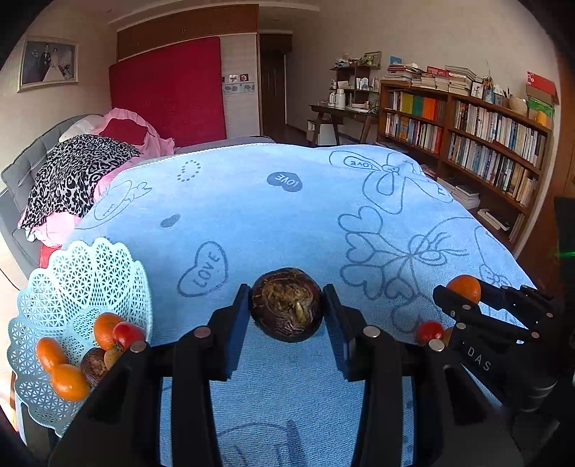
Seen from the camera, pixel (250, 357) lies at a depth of 0.161 meters.
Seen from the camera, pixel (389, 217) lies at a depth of 0.315 meters.
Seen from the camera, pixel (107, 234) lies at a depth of 0.271 meters.
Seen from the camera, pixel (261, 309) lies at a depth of 0.104 meters.
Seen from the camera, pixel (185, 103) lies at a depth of 2.588 meters.
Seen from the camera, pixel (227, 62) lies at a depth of 2.586 meters.
